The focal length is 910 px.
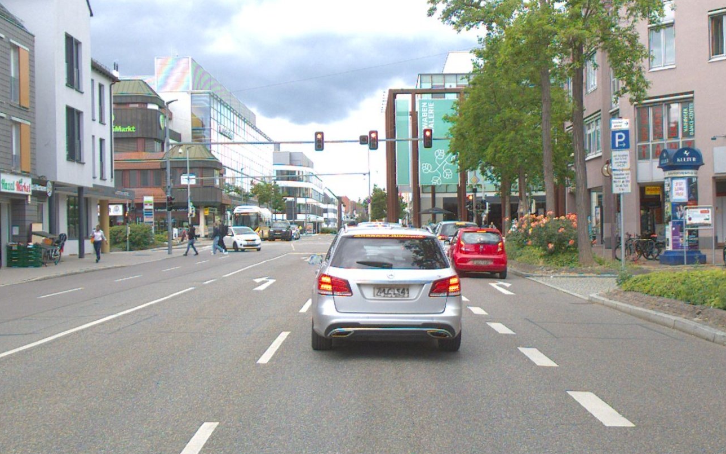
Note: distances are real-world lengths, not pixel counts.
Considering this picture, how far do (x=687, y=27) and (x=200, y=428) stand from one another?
41.6 m

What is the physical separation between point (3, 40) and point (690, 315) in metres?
28.4

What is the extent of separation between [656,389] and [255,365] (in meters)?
4.13

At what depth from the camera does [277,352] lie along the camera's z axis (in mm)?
10886

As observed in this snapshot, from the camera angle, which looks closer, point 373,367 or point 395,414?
point 395,414

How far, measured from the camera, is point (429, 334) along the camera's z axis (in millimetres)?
10074

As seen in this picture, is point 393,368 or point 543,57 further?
point 543,57

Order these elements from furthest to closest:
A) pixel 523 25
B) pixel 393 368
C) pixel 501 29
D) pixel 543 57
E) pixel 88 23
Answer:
pixel 88 23
pixel 501 29
pixel 543 57
pixel 523 25
pixel 393 368

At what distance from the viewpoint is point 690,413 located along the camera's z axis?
7448 millimetres

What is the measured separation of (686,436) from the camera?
6734 millimetres

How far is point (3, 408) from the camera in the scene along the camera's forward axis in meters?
7.51

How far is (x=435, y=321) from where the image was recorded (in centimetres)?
1012

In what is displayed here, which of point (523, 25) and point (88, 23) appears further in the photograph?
point (88, 23)

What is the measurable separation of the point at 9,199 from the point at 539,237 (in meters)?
19.7

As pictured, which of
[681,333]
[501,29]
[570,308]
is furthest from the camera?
[501,29]

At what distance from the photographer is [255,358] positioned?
1035 centimetres

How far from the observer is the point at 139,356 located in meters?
10.5

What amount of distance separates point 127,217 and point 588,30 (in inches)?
2232

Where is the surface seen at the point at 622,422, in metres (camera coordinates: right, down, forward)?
(2.02, 1.45, 7.03)

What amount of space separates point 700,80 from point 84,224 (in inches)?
1197

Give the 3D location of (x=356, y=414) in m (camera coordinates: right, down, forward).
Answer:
(-0.05, 1.43, 7.28)

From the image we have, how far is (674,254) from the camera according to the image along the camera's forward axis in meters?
33.2

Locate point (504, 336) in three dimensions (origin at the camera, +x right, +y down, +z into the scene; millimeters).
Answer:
(1941, 1429, 12427)
